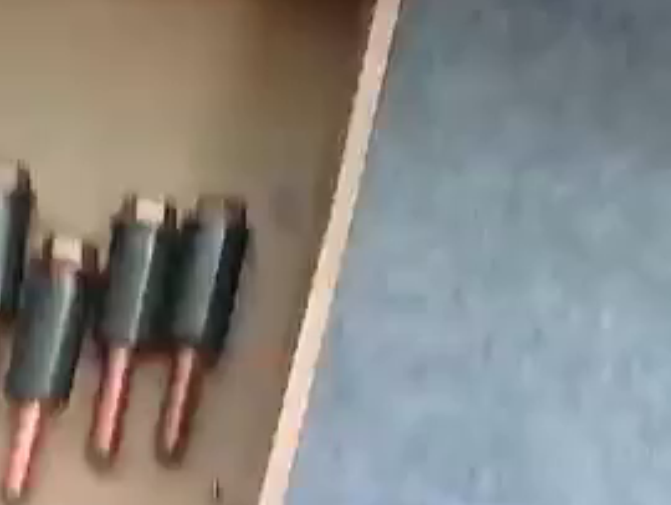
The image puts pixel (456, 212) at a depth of 343 mm.
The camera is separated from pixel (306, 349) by 255 mm.
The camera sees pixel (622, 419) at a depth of 328 mm.
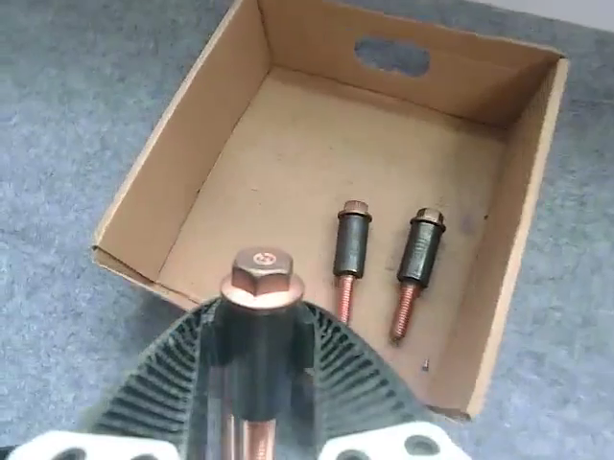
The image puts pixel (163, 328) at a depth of 269 mm.
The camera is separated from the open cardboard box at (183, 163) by 268 mm.
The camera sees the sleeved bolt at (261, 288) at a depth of 110 mm.
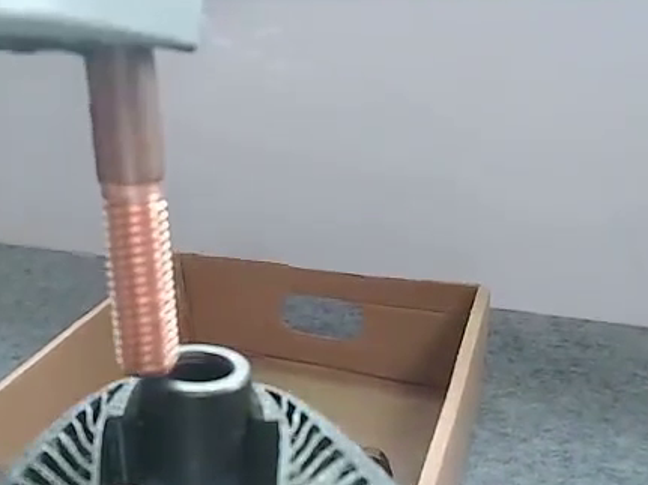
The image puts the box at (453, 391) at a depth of 269 mm.
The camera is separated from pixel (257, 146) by 475 mm.
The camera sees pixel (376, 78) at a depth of 428 mm.
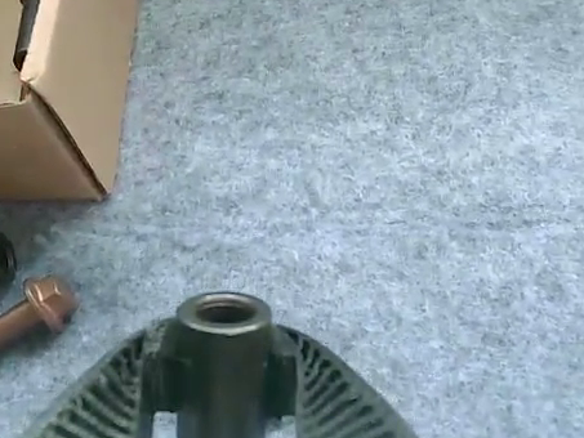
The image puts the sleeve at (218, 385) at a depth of 109 mm.
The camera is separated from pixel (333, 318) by 205 mm.
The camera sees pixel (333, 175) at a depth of 231 mm.
